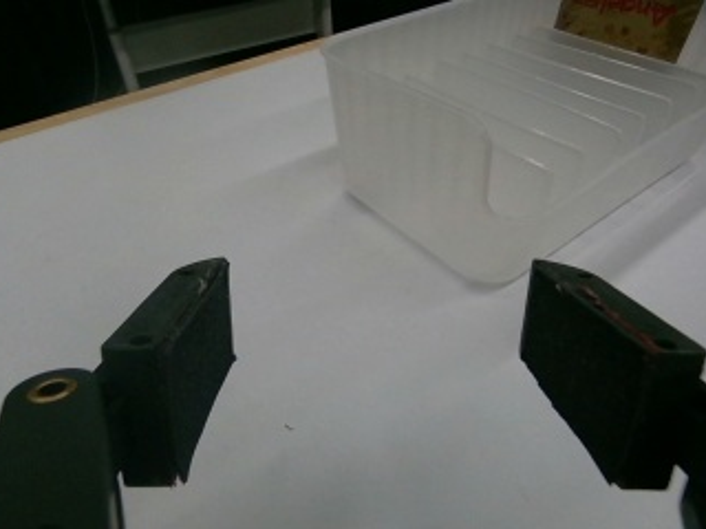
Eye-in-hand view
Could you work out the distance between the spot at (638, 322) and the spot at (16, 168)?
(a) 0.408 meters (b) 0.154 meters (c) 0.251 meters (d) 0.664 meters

(a)

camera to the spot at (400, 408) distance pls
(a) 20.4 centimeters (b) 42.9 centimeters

(a)

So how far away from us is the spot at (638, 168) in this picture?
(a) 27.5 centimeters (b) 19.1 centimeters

(a)

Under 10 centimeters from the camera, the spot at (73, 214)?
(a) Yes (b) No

(b)

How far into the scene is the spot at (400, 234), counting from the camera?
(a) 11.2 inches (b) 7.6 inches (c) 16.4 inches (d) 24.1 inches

(a)

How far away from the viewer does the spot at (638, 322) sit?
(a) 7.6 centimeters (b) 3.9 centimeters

(a)

